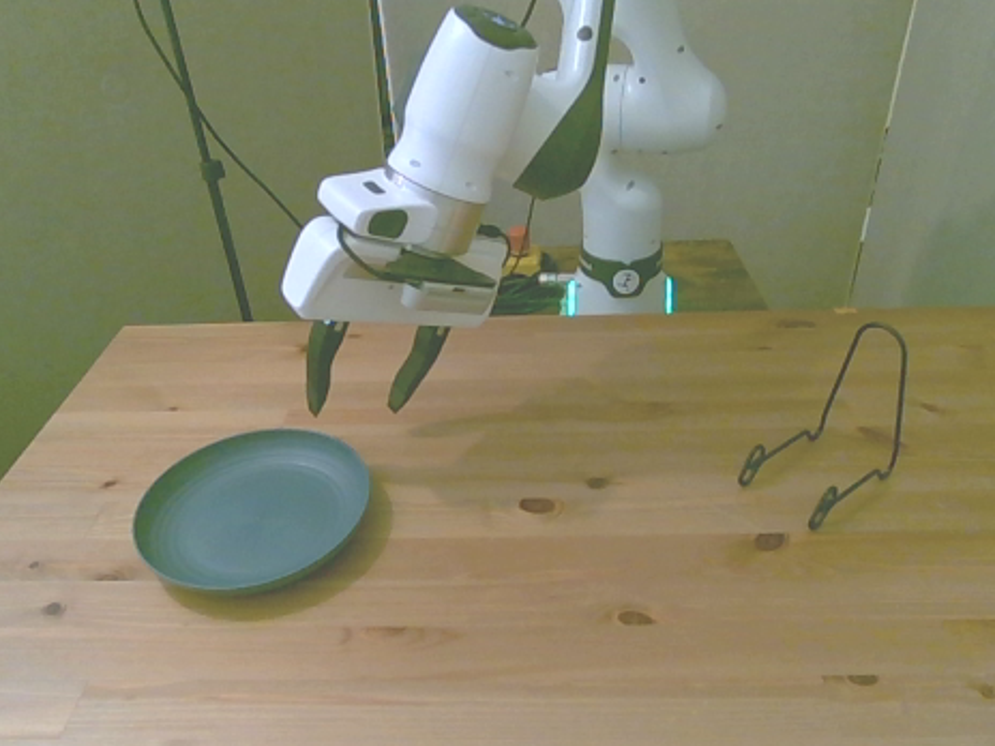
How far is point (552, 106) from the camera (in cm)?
70.7
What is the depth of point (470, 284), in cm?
74.4
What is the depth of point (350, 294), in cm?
66.7
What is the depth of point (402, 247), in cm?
67.3
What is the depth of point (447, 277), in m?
0.722
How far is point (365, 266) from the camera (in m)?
0.664
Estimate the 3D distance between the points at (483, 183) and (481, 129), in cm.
4.7
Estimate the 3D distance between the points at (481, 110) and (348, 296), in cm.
17.7
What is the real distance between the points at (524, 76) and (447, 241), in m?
0.136
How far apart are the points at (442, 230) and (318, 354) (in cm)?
15.1
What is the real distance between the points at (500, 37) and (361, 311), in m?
0.235
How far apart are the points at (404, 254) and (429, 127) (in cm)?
10.2
